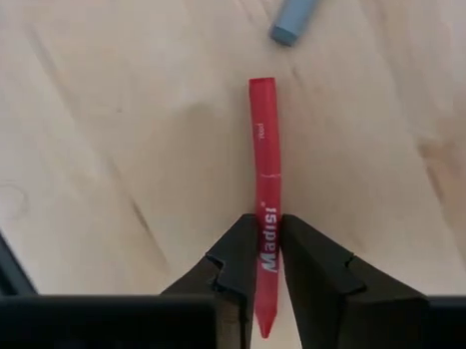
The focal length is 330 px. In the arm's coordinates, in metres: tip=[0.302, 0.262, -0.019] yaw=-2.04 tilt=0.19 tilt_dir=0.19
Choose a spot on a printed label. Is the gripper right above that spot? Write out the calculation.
Printed label: pixel (267, 251)
Where the gripper would land: (275, 226)
Offset right in the picture ≈ -0.002 m
Offset up in the picture ≈ -0.003 m
Picture right, in the arm's axes = (cos(yaw), sin(yaw)) = (cos(-2.04), sin(-2.04)) = (-0.452, -0.892)
Picture up, in the arm's axes = (-sin(yaw), cos(yaw)) = (0.892, -0.452)
Move = offset right × picture right + offset up × picture up = -0.002 × (-0.452, -0.892) + (-0.003) × (0.892, -0.452) = (-0.002, 0.003) m
New position = tip + move = (0.302, 0.262) + (-0.002, 0.003) = (0.300, 0.265) m
Distance to move = √((-0.002)² + 0.003²) = 0.004 m
Lined up (within 0.02 m)? 0.004 < 0.02, so yes
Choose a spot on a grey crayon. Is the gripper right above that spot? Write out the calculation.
Grey crayon: pixel (295, 15)
Where the gripper would land: (275, 226)
Offset right in the picture ≈ 0.004 m
Offset up in the picture ≈ 0.064 m
Picture right, in the arm's axes = (cos(yaw), sin(yaw)) = (cos(-2.04), sin(-2.04)) = (-0.452, -0.892)
Picture up, in the arm's axes = (-sin(yaw), cos(yaw)) = (0.892, -0.452)
Move = offset right × picture right + offset up × picture up = 0.004 × (-0.452, -0.892) + 0.064 × (0.892, -0.452) = (0.055, -0.032) m
New position = tip + move = (0.302, 0.262) + (0.055, -0.032) = (0.357, 0.230) m
Distance to move = √(0.055² + (-0.032)²) = 0.064 m
Lined up (within 0.02 m)? 0.064 ≥ 0.02, so no
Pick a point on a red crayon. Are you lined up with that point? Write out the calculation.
Red crayon: pixel (263, 160)
Where the gripper would land: (275, 226)
Offset right in the picture ≈ -0.004 m
Offset up in the picture ≈ 0.025 m
Picture right, in the arm's axes = (cos(yaw), sin(yaw)) = (cos(-2.04), sin(-2.04)) = (-0.452, -0.892)
Picture up, in the arm's axes = (-sin(yaw), cos(yaw)) = (0.892, -0.452)
Move = offset right × picture right + offset up × picture up = -0.004 × (-0.452, -0.892) + 0.025 × (0.892, -0.452) = (0.024, -0.008) m
New position = tip + move = (0.302, 0.262) + (0.024, -0.008) = (0.326, 0.254) m
Distance to move = √(0.024² + (-0.008)²) = 0.025 m
Lined up (within 0.02 m)? 0.025 ≥ 0.02, so no
